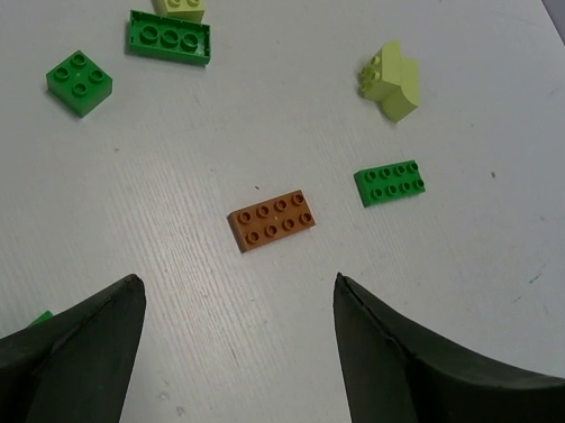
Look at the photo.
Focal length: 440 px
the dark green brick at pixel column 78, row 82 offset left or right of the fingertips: 4.7 in to the left.
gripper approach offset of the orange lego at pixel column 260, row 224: 5.5 in.
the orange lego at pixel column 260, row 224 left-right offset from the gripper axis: 0.3 in to the right.
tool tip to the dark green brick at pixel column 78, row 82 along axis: 7.5 in.
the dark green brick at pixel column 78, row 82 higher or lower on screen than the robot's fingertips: Higher.
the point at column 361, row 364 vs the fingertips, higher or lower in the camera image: Lower.
